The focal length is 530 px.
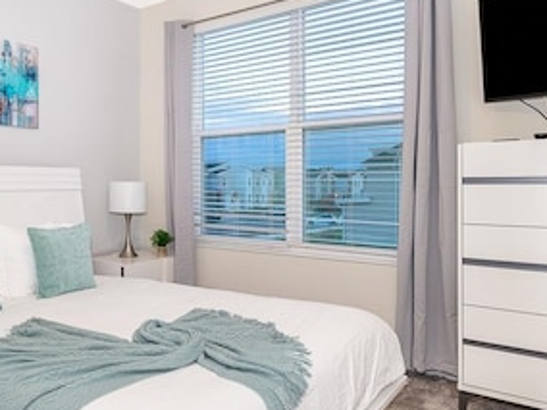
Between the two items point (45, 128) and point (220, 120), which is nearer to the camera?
point (45, 128)

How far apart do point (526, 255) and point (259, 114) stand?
2.13 m

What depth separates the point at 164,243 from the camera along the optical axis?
425 cm

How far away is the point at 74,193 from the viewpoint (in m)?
3.80

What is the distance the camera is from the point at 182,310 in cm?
264

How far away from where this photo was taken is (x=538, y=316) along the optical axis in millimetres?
2791

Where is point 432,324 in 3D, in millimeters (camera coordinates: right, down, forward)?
(913, 710, 3517)

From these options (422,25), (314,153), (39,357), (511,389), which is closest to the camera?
(39,357)

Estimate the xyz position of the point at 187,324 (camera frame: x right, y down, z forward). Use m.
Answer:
(-0.40, 0.53, 2.35)

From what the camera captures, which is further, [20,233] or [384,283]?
[384,283]

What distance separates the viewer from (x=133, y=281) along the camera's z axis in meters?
3.25

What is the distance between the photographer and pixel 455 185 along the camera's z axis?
338cm

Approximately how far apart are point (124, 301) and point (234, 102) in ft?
6.94

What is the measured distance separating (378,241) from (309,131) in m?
0.93

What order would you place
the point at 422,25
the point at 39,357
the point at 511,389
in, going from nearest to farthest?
the point at 39,357 < the point at 511,389 < the point at 422,25

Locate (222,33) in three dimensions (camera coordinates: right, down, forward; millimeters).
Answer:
(-443, -1442, 4332)

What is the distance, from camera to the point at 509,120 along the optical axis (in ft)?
10.9

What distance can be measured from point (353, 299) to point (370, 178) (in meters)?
0.84

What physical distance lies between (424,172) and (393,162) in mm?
337

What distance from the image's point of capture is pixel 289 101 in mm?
4068

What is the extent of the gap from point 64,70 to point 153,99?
0.91 m

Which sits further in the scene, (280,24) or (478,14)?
(280,24)

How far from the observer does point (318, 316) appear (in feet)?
8.48
